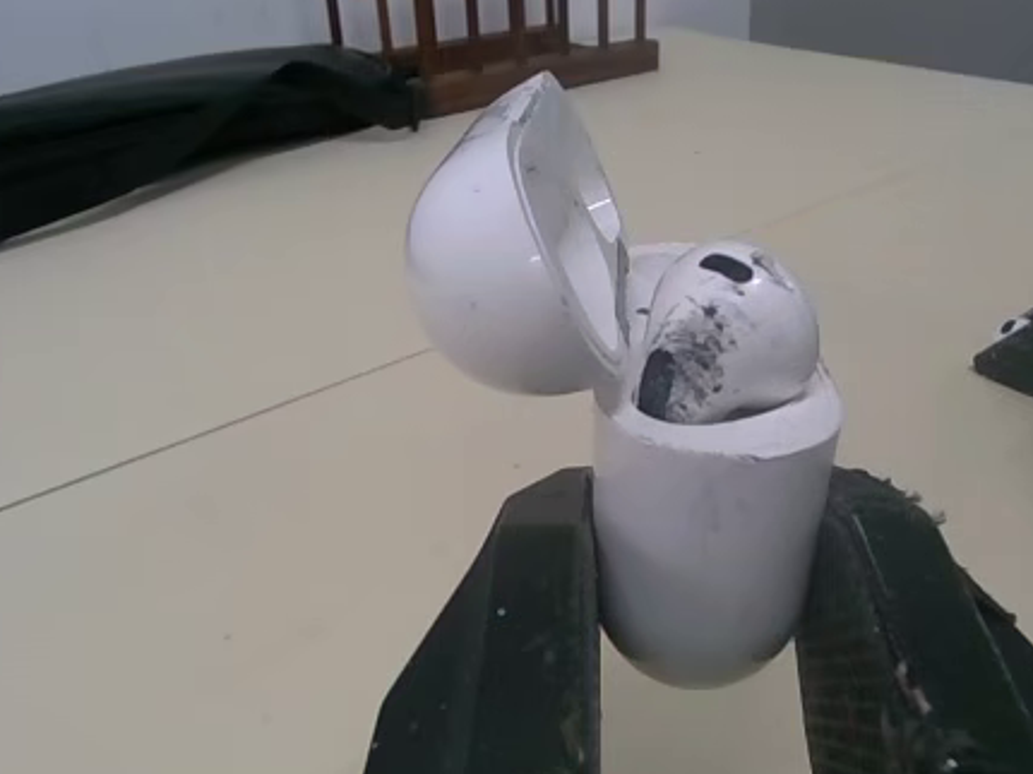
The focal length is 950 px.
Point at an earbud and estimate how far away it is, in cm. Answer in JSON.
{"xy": [731, 337], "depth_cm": 7.2}
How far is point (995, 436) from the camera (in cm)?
23.3
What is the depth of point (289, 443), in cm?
24.6
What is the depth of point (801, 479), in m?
0.073
